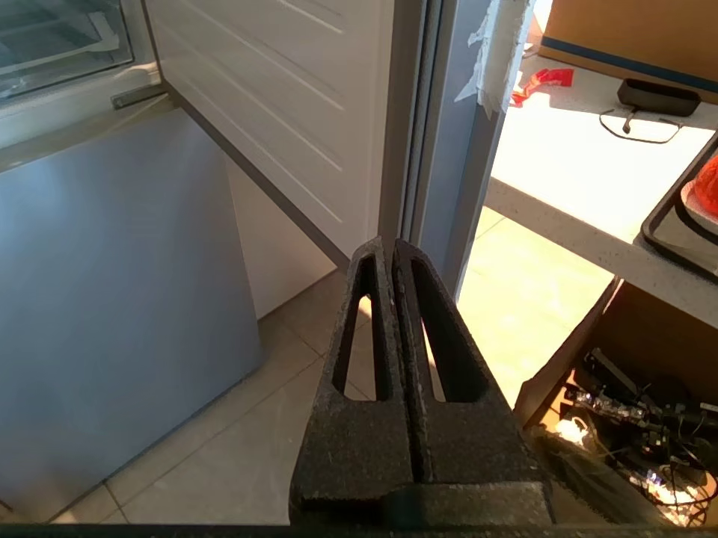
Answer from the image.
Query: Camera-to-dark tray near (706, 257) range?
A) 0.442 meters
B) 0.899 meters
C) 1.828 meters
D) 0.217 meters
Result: A
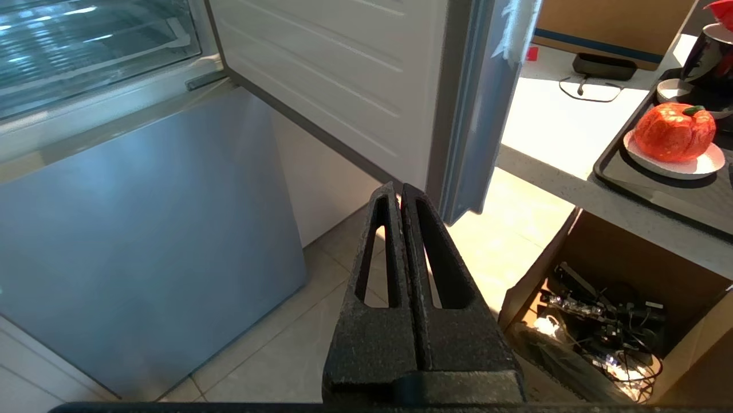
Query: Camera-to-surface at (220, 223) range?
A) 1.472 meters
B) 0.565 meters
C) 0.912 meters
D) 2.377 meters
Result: C
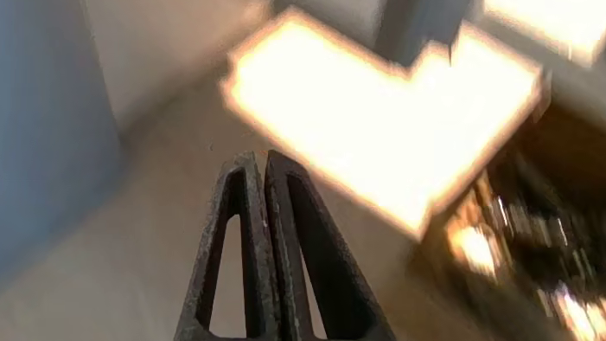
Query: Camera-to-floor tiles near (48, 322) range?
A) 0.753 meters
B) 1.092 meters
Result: B
